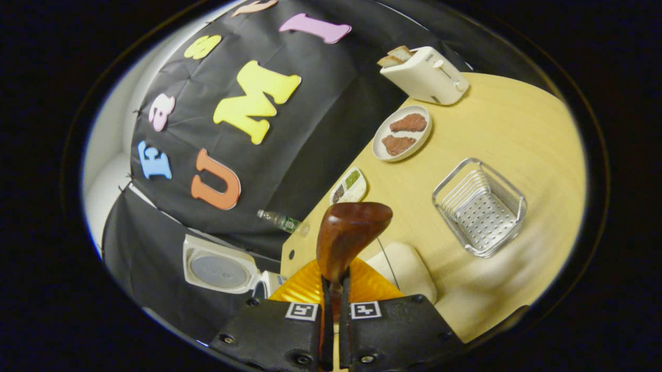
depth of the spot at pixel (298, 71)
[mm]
Roughly 516 millimetres
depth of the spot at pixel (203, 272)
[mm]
Roughly 327 millimetres
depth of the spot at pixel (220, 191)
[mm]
Roughly 752 millimetres
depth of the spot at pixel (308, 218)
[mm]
Roughly 745 millimetres
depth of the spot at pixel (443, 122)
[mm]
Roughly 307 millimetres
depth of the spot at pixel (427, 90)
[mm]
Roughly 291 millimetres
